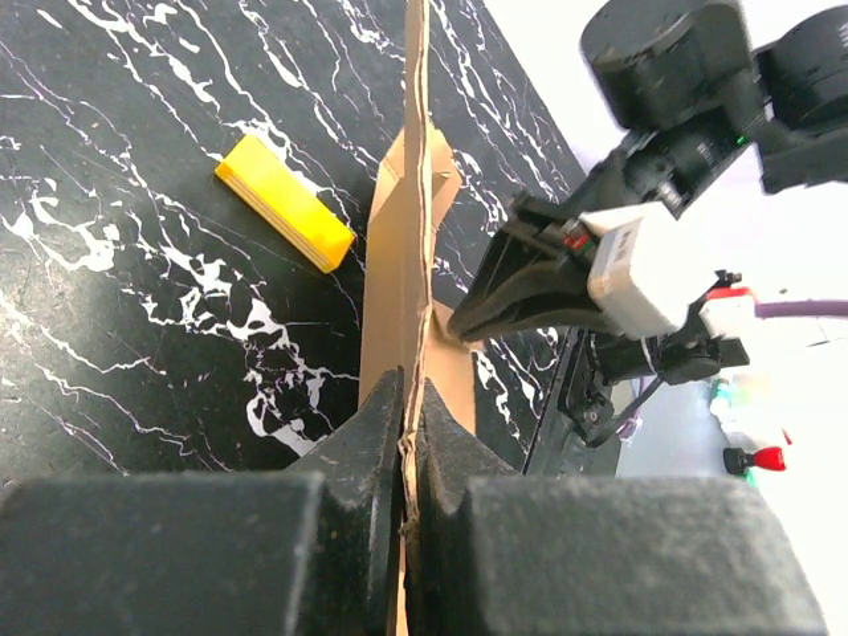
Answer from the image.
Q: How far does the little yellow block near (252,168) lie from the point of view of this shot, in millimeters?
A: 289
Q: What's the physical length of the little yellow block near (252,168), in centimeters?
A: 9
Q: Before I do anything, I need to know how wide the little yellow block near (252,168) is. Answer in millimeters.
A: 31
